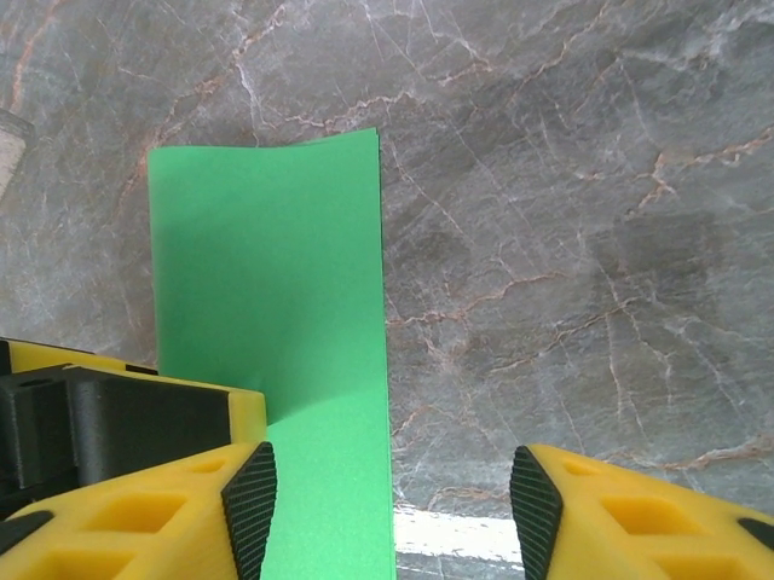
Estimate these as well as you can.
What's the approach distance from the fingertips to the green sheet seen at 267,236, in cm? 9.4 centimetres
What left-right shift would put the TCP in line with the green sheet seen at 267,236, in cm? left: 4.5 centimetres
